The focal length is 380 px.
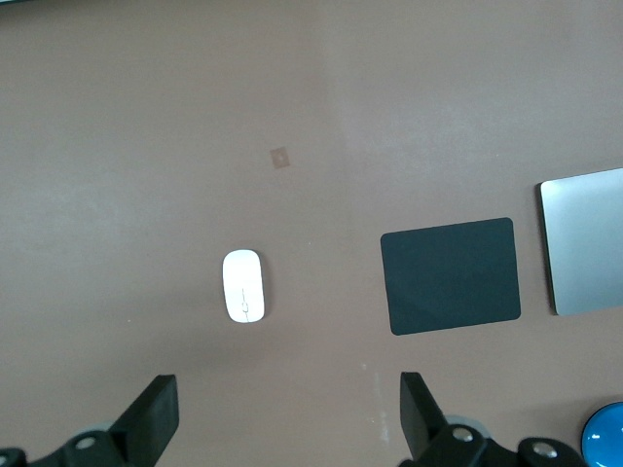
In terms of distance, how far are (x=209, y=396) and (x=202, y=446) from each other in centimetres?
8.6

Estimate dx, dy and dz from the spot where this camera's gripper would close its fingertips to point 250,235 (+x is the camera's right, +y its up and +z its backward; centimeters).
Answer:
(-8.7, 6.5, -41.4)

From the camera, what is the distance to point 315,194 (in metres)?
0.573

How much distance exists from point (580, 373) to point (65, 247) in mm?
836

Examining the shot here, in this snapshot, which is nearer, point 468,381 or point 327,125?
point 327,125

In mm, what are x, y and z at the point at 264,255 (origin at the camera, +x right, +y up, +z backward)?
(-77, -27, -581)

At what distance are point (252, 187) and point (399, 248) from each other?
24.3 centimetres

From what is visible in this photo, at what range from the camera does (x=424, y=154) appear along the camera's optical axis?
56.8cm

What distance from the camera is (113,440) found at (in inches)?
4.27

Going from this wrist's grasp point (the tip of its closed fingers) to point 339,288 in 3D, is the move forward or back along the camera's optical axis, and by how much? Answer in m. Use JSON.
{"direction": "forward", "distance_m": 0.421}

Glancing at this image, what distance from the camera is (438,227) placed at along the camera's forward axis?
1.894ft

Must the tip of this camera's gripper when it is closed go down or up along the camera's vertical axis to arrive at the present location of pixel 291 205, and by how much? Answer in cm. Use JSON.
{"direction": "up", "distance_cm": 11.1}

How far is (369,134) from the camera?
1.853ft

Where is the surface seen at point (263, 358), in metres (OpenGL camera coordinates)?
(-0.081, -0.191, -0.595)

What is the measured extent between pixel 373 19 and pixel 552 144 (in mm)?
328

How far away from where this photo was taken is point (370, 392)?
0.600 meters

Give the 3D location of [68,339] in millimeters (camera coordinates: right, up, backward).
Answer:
(-388, -160, -591)

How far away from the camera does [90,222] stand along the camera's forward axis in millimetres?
575

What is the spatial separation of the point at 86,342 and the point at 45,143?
31.3 cm

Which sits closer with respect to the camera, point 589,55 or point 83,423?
point 589,55

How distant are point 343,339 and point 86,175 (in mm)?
467

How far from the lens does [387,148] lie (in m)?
0.567

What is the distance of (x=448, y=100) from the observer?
561mm

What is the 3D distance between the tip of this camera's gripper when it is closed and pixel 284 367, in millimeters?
457
